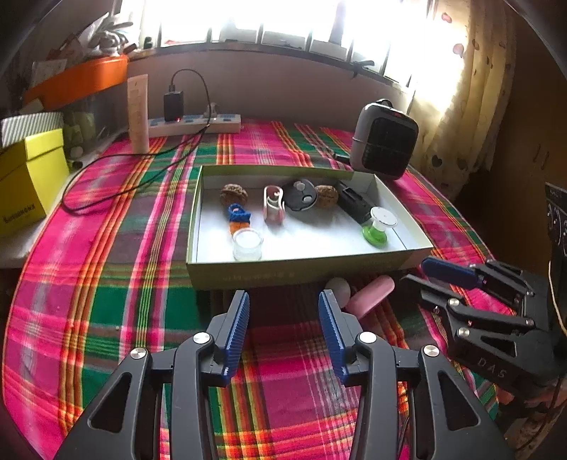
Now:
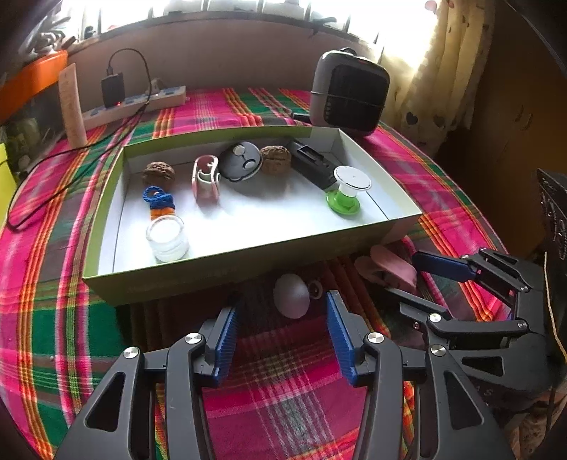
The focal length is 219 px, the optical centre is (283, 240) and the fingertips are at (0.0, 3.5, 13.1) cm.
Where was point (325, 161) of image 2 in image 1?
[363, 201]
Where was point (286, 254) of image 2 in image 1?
[332, 267]
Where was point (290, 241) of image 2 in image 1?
[336, 257]
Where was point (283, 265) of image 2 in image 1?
[330, 275]
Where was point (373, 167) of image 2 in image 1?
[399, 209]
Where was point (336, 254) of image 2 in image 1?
[367, 271]
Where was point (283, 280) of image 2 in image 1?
[332, 282]
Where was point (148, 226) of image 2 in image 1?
[234, 234]
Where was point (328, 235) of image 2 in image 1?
[363, 256]
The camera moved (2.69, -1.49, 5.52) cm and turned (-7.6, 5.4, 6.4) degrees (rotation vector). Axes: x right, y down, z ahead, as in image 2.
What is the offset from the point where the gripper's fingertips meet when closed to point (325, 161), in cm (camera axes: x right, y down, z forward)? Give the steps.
Match in image 1: (363, 201)
Lens distortion: too large to triangulate
Depth by eye ≈ 20.4 cm
Right of the camera ≈ 4.2 cm
Down from the camera ≈ -7.8 cm
Offset = (right, down, depth) − fingertips = (4.2, -7.8, 20.4) − (0.0, 3.5, 13.1) = (4.2, -11.3, 7.3) cm
If I closed now, would that point be between the fingertips? no
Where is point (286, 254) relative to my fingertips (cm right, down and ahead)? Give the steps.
Match in image 1: (332, 267)
Lens distortion: too large to triangulate
Depth by eye ≈ 12.6 cm
Right of the camera = (x − centre x) × depth ÷ focal length = (286 − 283) × 12.6 ÷ 219 = 0.2 cm
Down from the camera = (y − centre y) × depth ÷ focal length = (254 − 240) × 12.6 ÷ 219 = 0.8 cm
Offset = (right, down, depth) − fingertips = (0.2, 0.8, 12.6) − (0.0, 3.5, 13.1) = (0.2, -2.7, -0.5) cm
If I closed now, would that point be between the fingertips? no
